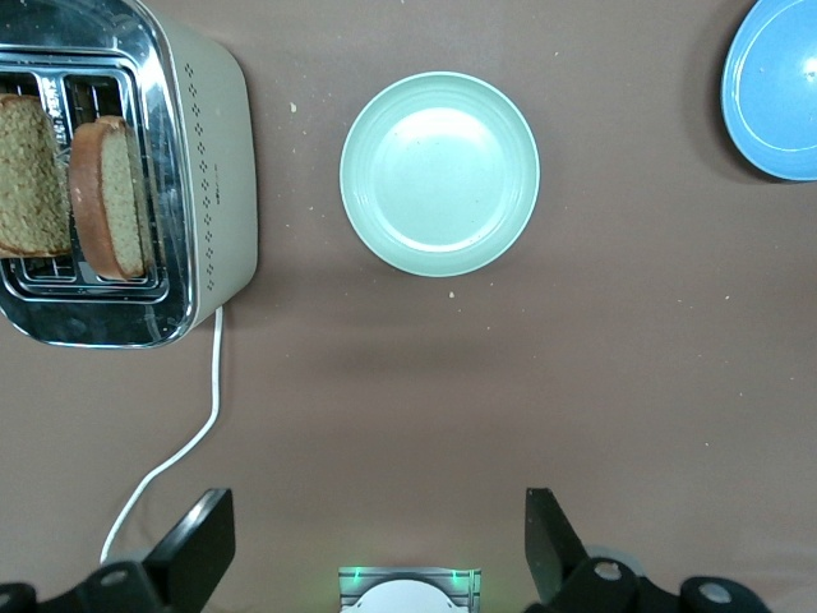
Should the camera pan right to bring the toaster to the centre of the shot?
A) no
B) yes
A) no

When packing items in order from the camera's right side to its left side, would the gripper be packed before the toaster?
A) no
B) yes
B) yes

